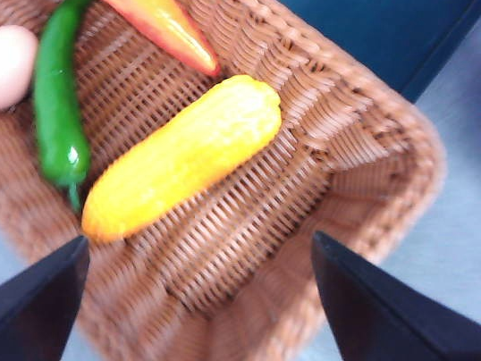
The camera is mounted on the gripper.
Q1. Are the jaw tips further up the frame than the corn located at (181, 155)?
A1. no

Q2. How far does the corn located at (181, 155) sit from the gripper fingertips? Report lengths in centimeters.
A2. approx 10.8 cm

